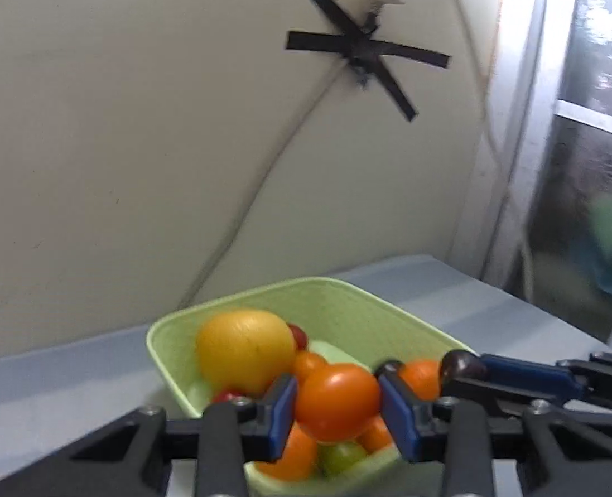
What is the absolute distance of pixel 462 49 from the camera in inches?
18.82

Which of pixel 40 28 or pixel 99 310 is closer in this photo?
pixel 40 28

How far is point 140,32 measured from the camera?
273mm

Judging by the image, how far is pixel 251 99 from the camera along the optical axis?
0.353 meters

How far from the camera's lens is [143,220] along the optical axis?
1.105ft

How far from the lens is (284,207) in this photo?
420 mm

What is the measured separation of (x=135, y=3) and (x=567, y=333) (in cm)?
51.9

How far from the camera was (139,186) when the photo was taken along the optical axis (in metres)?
0.324

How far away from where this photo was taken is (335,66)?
0.386m

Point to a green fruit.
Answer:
(344, 457)

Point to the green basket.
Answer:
(335, 295)

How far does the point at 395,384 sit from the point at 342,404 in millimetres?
88

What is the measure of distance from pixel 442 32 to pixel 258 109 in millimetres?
266

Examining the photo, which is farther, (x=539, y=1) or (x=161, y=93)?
(x=539, y=1)

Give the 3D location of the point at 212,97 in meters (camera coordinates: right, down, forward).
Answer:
(-0.080, -0.128, 0.332)

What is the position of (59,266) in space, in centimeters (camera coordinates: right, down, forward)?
(-20.7, 1.0, 30.3)

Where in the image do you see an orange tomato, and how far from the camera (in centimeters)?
(337, 400), 21.0 centimeters

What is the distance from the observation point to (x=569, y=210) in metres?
0.515

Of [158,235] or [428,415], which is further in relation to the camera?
[158,235]

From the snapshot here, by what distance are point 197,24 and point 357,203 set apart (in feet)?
0.879

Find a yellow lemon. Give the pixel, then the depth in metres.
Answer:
(246, 355), 0.237 metres
